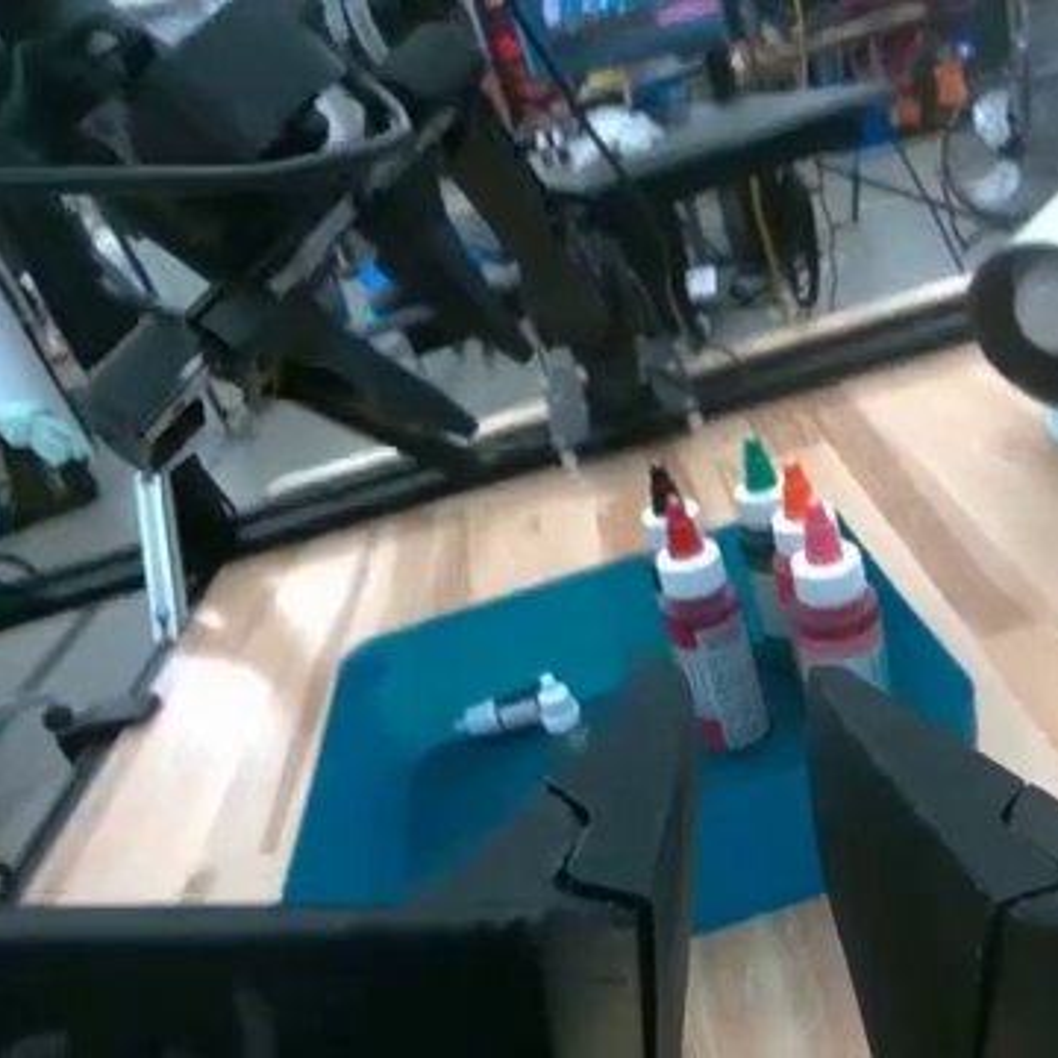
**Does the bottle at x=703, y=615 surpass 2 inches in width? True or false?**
false

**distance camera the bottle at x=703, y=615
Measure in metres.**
0.397

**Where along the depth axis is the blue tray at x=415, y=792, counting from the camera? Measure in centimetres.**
47.0

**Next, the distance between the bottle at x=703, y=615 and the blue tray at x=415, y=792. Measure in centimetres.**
18.2

